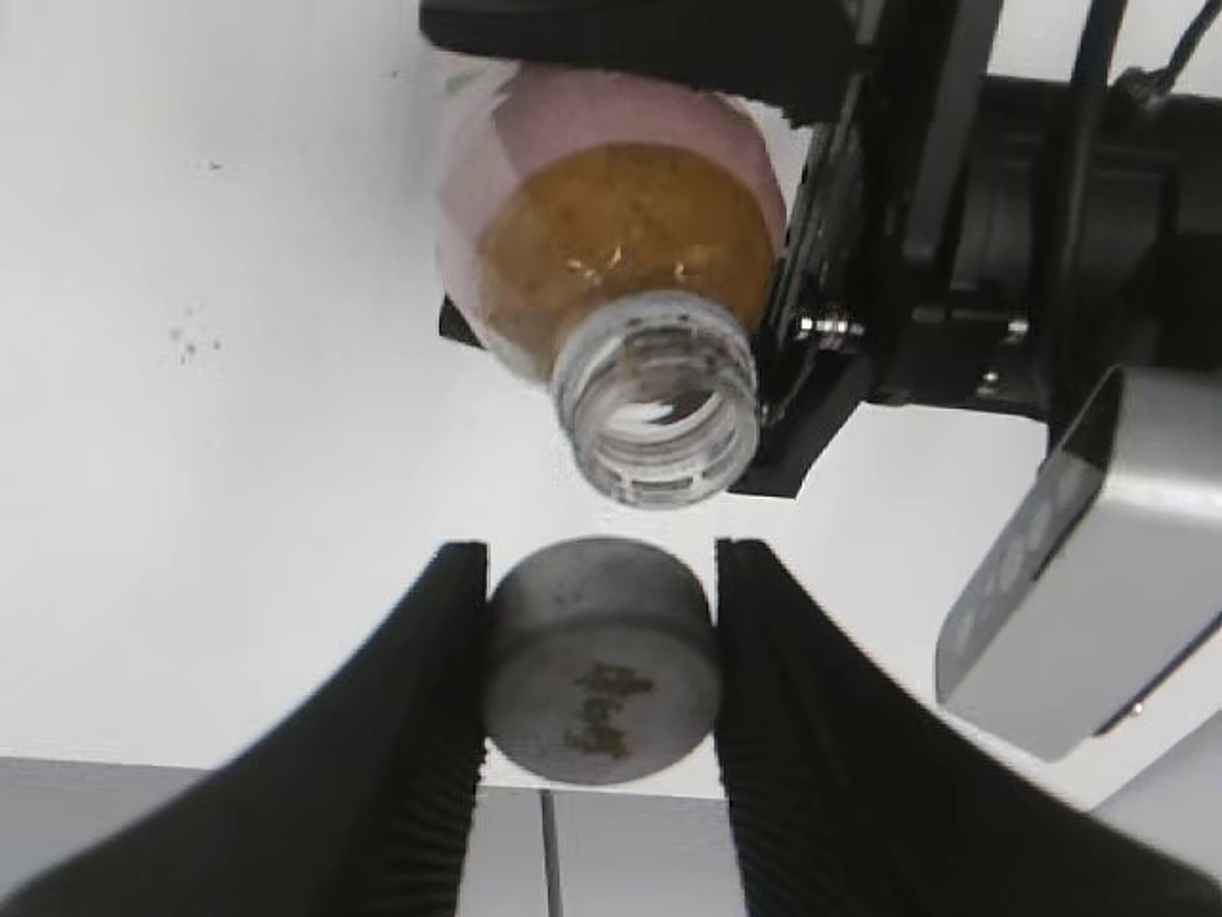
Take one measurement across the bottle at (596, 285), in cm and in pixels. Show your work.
Real span ≈ 5.7 cm
Edge pixels: (442, 266), (764, 307)
Apparent span = sqrt((764 - 442)^2 + (307 - 266)^2) = 325 px
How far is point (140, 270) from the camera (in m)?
0.327
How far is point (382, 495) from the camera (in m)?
0.409
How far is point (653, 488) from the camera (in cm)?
13.0
